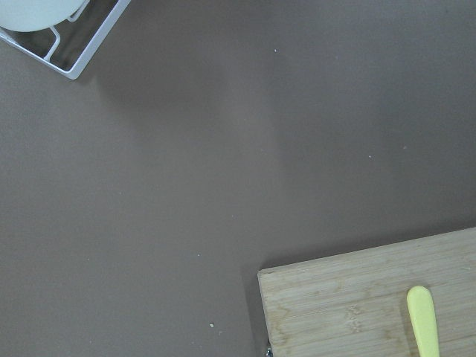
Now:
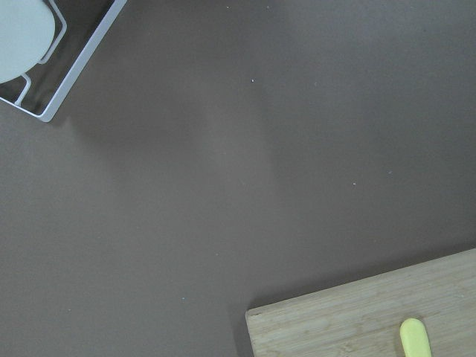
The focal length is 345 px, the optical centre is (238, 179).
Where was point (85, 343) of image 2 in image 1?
[103, 293]
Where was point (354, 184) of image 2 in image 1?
[369, 156]
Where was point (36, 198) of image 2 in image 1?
[60, 152]
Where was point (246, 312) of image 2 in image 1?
[259, 271]
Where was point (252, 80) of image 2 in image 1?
[275, 50]
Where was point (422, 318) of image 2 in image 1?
[429, 287]
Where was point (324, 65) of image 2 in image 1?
[346, 39]
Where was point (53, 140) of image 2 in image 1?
[79, 97]
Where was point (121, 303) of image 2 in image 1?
[139, 257]
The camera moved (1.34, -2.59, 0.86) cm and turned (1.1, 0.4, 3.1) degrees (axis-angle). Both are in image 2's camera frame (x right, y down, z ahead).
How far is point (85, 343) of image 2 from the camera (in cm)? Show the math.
Match in image 1: (103, 293)
Lens distortion: small
Without the rotation = (103, 293) rotated by (-1.1, -0.4, -3.1) degrees = (106, 308)
Disparity in y = 308 - 343 = -35 px
Pixels from centre = 308 - 179 = 129 px
Depth = (focal length * move down - pixels from centre * move ahead) / disparity = (345 * (-2.59) - 129 * 0.86) / (-35) = (-893.55 - 110.94) / (-35) = -1004.49 / (-35) = 28.7 cm
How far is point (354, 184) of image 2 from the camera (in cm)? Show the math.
Match in image 1: (369, 156)
Lens distortion: small
Without the rotation = (369, 156) rotated by (-1.1, -0.4, -3.1) degrees = (365, 156)
Disparity in y = 156 - 184 = -28 px
Pixels from centre = 156 - 179 = -23 px
Depth = (focal length * move down - pixels from centre * move ahead) / disparity = (345 * (-2.59) - (-23) * 0.86) / (-28) = (-893.55 - (-19.78)) / (-28) = -873.77 / (-28) = 31.2 cm
